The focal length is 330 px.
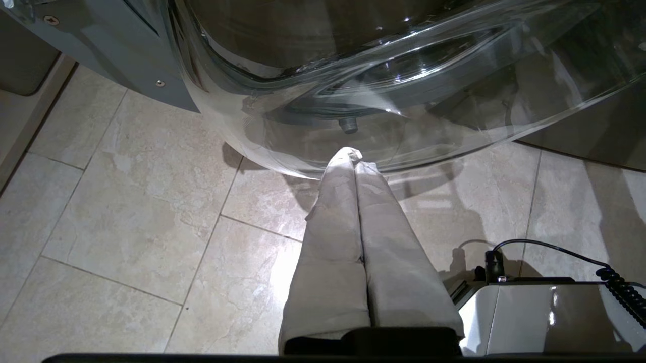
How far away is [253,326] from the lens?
705mm

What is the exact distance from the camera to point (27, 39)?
73.4 cm

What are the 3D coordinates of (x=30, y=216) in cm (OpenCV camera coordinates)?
(-69.0, 7.6, 77.3)

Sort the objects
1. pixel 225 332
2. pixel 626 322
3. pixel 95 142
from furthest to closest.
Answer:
pixel 95 142, pixel 225 332, pixel 626 322

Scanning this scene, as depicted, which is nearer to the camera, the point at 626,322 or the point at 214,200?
the point at 626,322

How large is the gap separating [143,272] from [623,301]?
0.881 metres

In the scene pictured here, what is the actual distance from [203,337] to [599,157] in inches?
38.81

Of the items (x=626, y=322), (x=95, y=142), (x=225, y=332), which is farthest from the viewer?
(x=95, y=142)

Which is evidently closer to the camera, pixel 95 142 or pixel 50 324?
pixel 50 324

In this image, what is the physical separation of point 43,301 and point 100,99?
496 millimetres

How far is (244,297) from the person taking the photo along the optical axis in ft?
2.363

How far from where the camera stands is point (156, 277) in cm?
73.5

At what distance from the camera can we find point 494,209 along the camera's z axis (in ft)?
2.480

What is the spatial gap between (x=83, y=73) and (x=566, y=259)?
4.150 ft

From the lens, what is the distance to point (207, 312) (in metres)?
0.714

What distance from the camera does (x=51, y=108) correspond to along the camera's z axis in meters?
0.828

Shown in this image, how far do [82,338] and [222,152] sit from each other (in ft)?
1.666

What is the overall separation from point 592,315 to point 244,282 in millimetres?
623

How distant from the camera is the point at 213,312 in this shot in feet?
2.342

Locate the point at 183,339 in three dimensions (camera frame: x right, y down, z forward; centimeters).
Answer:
(-29.7, 33.4, 70.2)

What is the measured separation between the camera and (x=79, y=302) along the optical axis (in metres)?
0.726

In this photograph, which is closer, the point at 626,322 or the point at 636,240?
the point at 626,322

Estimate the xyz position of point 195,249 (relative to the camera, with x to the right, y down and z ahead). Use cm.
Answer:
(-28.8, 14.9, 74.7)
